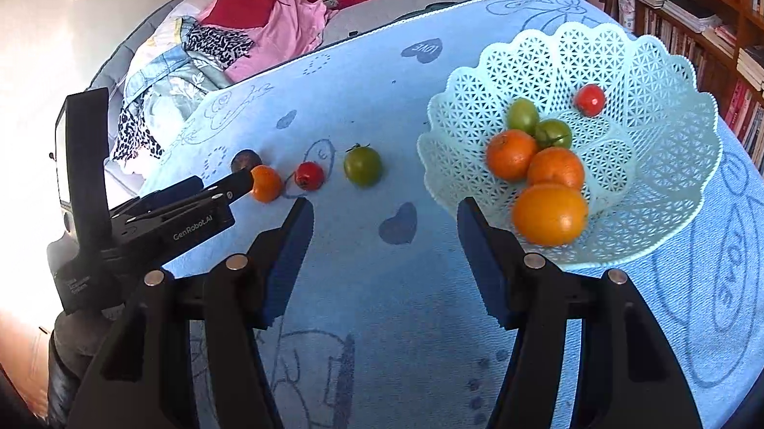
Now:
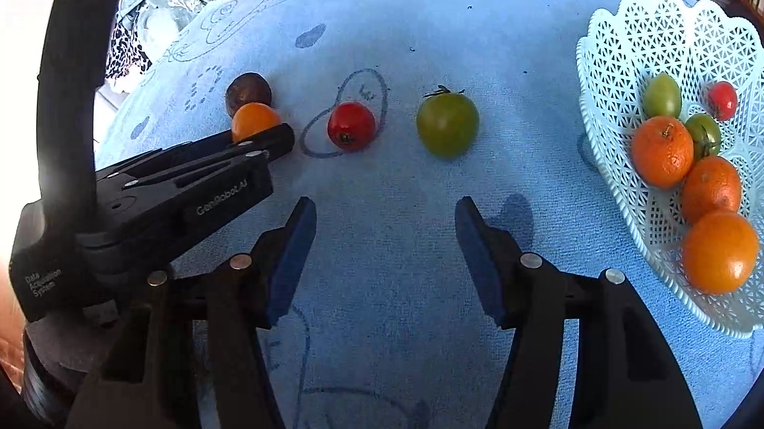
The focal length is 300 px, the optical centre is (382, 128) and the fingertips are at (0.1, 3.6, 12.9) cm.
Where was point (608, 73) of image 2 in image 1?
[471, 111]
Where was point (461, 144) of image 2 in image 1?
[373, 176]
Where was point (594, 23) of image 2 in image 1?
[451, 80]
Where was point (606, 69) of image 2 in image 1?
[468, 109]
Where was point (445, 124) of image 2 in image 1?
[361, 166]
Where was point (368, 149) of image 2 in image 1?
[320, 189]
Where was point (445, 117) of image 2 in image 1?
[360, 162]
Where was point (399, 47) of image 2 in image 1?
[343, 120]
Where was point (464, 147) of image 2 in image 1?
[376, 178]
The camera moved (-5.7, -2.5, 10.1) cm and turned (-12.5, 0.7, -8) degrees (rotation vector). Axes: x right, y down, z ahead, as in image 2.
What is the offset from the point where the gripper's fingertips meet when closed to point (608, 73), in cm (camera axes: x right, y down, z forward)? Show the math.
In image 1: (471, 111)
Lens distortion: too large to triangulate
Depth by eye: about 13.8 cm
Right of the camera: about 13.4 cm
Down from the camera: about -3.3 cm
Offset = (right, down, depth) - fingertips = (13.4, -3.3, 13.8) - (0.1, 3.6, 12.9) = (13.3, -6.9, 0.9) cm
Between the fingers? no
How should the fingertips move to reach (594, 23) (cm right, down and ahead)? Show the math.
In image 1: (451, 80)
Lens distortion: too large to triangulate
Depth by eye: about 13.2 cm
Right of the camera: about 12.1 cm
Down from the camera: about -6.0 cm
Offset = (right, down, depth) - fingertips = (12.1, -6.0, 13.2) - (0.1, 3.6, 12.9) = (12.0, -9.6, 0.3) cm
Between the fingers? no
